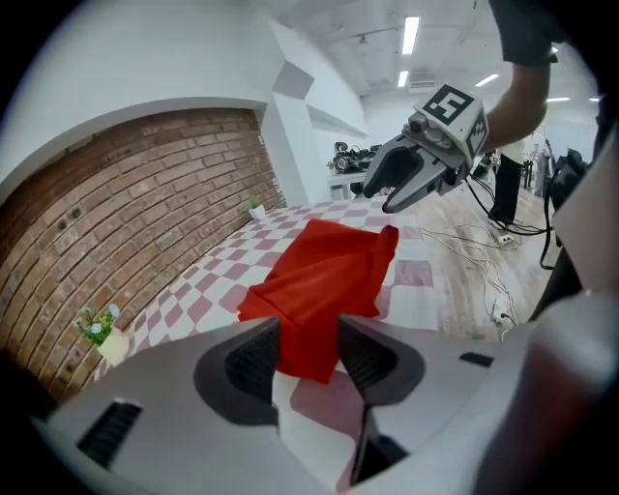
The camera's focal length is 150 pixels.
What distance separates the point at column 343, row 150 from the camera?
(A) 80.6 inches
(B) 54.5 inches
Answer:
A
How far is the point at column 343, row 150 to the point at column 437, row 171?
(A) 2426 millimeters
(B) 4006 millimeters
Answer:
A
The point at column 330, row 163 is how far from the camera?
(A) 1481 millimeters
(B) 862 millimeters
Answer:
A
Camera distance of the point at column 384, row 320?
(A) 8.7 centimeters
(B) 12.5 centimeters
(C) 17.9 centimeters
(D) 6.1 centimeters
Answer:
C
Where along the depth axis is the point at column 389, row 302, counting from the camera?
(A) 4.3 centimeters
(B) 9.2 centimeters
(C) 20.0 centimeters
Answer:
C
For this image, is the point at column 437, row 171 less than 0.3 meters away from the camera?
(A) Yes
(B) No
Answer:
A
